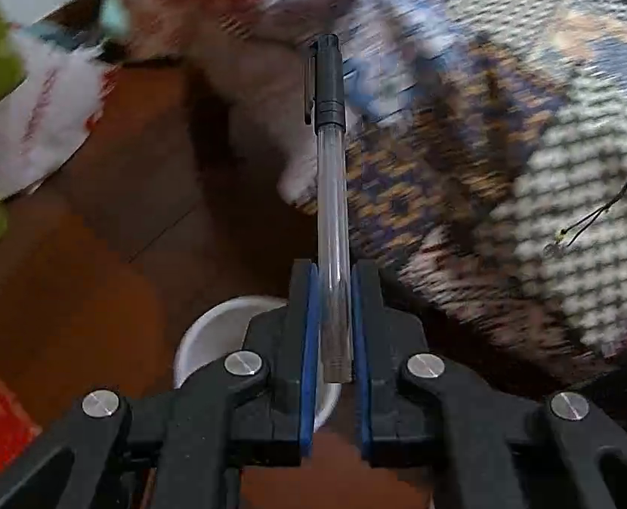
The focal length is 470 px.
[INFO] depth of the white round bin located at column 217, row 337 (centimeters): 59.2
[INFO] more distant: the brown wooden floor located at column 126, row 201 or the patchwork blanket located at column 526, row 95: brown wooden floor
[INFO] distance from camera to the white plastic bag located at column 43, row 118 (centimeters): 70.5
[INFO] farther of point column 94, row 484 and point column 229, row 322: point column 229, row 322
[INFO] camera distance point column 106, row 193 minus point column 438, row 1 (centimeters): 39.8
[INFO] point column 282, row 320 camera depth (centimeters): 10.1
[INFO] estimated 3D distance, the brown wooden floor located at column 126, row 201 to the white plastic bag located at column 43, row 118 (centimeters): 21.9
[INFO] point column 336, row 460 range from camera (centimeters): 66.5
